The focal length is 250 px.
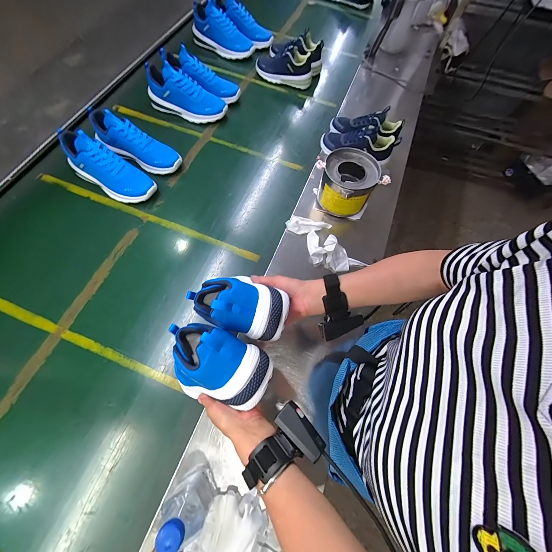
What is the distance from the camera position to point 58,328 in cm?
56.4

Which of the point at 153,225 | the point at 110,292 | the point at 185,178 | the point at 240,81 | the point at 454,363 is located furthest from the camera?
the point at 240,81

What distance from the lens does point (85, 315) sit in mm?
577

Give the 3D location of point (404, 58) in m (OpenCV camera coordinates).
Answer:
(0.526, -0.892, 1.029)

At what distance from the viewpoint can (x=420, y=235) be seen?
150.0 centimetres

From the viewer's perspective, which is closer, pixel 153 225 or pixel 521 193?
pixel 153 225

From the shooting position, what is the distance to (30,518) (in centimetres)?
43.3

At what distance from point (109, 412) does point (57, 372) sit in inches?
5.64

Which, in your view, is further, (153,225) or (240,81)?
(240,81)

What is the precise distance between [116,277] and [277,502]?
0.573 metres

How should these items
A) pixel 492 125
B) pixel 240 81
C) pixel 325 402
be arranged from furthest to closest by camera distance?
pixel 492 125 → pixel 240 81 → pixel 325 402

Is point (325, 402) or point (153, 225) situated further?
point (153, 225)

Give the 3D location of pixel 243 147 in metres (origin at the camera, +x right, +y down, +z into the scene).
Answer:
(-0.105, -0.414, 0.810)

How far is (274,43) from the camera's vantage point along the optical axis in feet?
3.207

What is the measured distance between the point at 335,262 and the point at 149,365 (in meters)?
0.491

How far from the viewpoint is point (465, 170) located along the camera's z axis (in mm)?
1608

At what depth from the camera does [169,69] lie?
761mm

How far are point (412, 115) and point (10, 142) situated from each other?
4.577 ft

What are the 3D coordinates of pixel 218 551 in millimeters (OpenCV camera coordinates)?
(-93, 445, 406)

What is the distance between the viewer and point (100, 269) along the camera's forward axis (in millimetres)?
620

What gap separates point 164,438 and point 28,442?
0.813ft

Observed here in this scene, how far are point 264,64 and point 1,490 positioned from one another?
1.338 m

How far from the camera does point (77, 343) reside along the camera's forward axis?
21.80 inches
